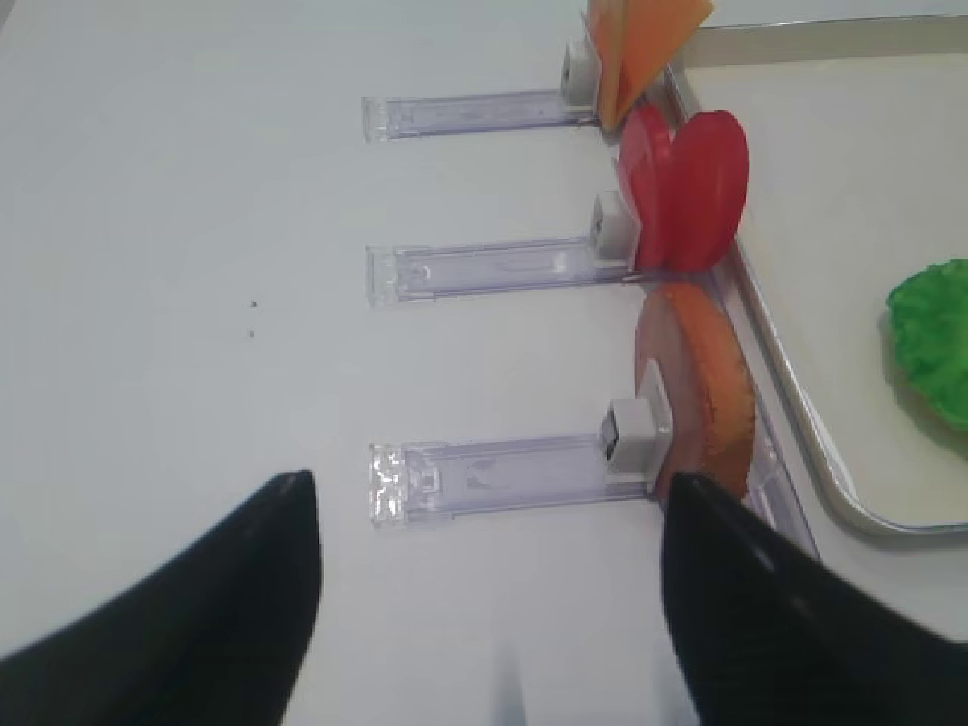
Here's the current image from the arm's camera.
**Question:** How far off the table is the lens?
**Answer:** 0.314 meters

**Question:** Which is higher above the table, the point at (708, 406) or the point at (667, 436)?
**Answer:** the point at (708, 406)

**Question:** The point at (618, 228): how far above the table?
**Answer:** 0.033 meters

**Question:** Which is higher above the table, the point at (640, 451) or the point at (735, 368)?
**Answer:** the point at (735, 368)

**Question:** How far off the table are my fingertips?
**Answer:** 0.200 meters

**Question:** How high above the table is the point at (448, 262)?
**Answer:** 0.000 meters

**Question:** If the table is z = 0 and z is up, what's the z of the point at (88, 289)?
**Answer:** 0.000 meters

